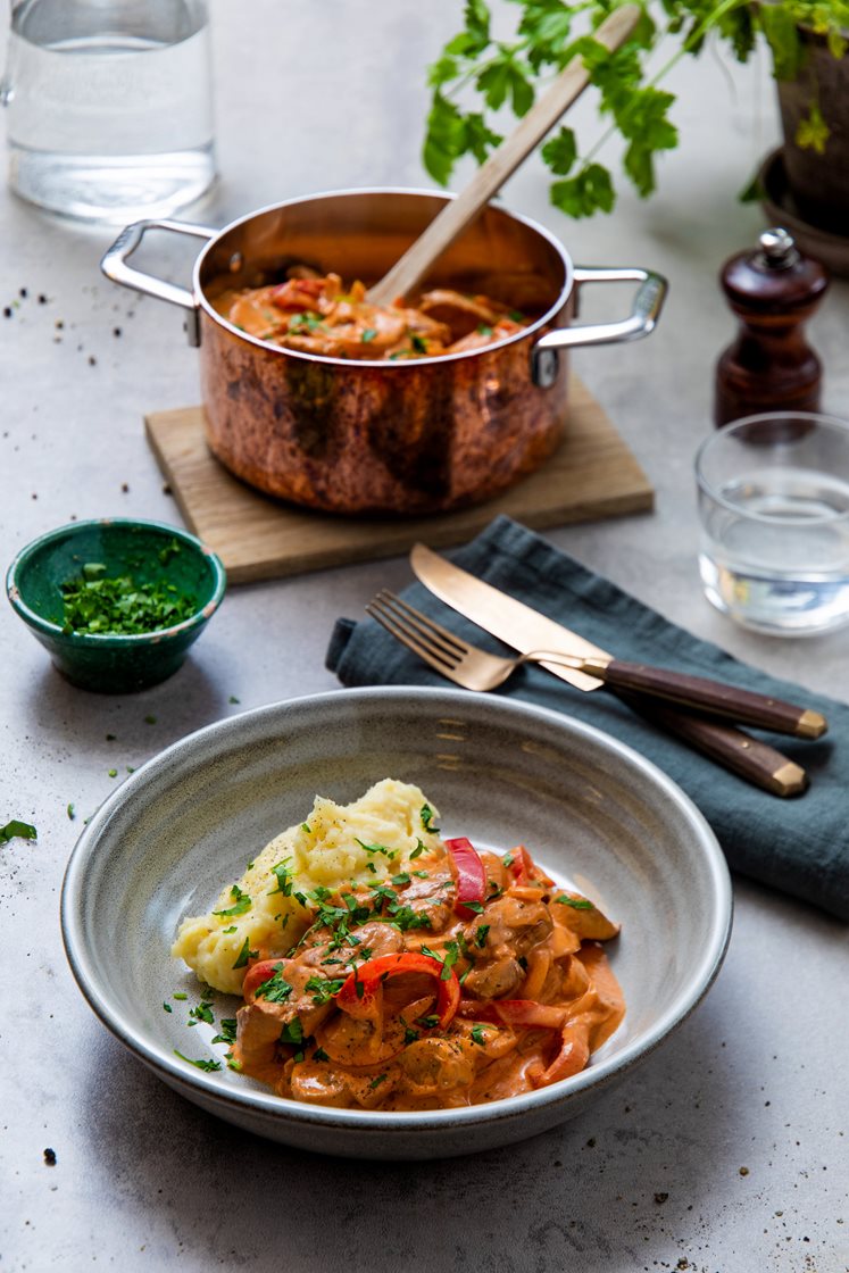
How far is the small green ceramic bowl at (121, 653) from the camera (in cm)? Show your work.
Endpoints: (5, 587), (226, 587)
True size ≈ 9.3 cm
Size in pixels = 226 - 5 = 221 px
Focal length ≈ 3280 px
Depth = focal length × true size / size in pixels = 3280 × 9.3 / 221 = 138.0 cm
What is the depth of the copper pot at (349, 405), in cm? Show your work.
Endpoints: (108, 278), (665, 278)
True size ≈ 24.5 cm
Size in pixels = 665 - 108 = 557 px
Depth = focal length × true size / size in pixels = 3280 × 24.5 / 557 = 144.3 cm
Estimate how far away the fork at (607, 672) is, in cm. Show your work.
Endpoints: (370, 614), (825, 735)
True size ≈ 19.5 cm
Size in pixels = √((825 - 370)² + (735 - 614)²) = 471 px
Depth = focal length × true size / size in pixels = 3280 × 19.5 / 471 = 135.8 cm
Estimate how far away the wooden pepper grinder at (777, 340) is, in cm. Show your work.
Endpoints: (776, 228), (766, 413)
True size ≈ 8.6 cm
Size in pixels = √((776 - 766)² + (413 - 228)²) = 185 px
Depth = focal length × true size / size in pixels = 3280 × 8.6 / 185 = 152.5 cm
